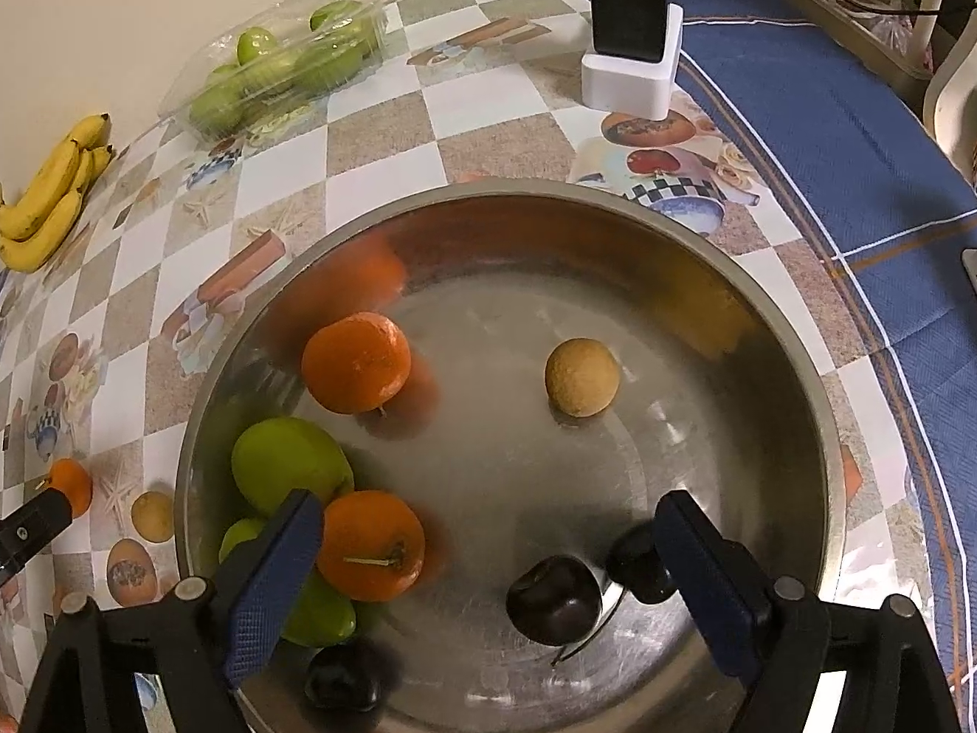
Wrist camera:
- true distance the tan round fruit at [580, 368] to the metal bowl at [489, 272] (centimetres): 6.1
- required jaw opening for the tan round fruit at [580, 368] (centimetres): 2.5
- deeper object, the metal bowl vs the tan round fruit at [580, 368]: metal bowl
